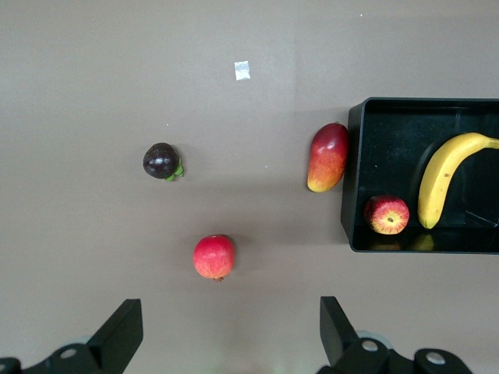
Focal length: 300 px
Q1. If a divider were set up midway between the banana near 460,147 and the dark purple fruit near 161,163, which compartment would the dark purple fruit near 161,163 end up in, from the camera's view: left or right?
Options: right | left
A1. left

Q2. If you had to point to where the banana isn't, would you point left or right of centre?
Options: right | left
A2. left

